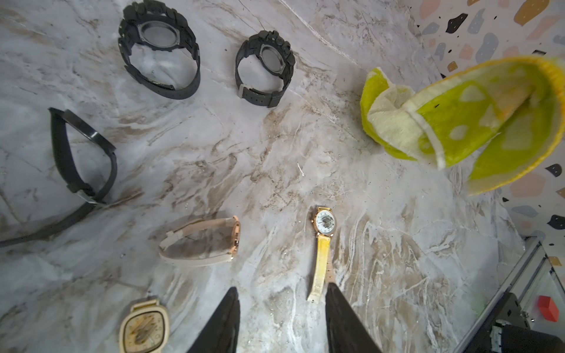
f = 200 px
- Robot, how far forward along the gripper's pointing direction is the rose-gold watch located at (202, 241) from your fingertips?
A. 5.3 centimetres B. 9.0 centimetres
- B
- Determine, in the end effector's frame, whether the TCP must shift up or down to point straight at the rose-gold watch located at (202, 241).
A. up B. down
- B
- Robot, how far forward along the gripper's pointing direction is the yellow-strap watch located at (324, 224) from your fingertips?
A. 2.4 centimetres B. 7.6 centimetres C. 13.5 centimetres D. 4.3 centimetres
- C
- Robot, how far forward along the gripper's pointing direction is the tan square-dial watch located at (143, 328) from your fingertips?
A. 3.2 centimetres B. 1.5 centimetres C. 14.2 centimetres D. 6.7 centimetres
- A
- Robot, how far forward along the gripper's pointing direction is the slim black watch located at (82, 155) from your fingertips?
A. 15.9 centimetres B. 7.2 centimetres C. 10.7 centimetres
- C
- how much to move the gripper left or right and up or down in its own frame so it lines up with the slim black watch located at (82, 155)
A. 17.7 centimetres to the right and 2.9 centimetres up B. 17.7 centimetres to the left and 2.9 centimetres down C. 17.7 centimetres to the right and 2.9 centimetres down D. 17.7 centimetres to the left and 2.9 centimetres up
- D
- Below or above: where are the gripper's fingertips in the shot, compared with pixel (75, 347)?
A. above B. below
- A
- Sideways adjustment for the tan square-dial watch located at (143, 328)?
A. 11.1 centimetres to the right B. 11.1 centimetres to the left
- B
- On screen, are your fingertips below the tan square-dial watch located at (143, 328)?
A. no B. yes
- A
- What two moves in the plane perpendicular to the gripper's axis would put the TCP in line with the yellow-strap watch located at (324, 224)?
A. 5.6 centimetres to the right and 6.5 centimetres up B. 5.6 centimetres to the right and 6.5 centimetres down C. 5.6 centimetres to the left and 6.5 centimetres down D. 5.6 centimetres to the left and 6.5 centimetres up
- B
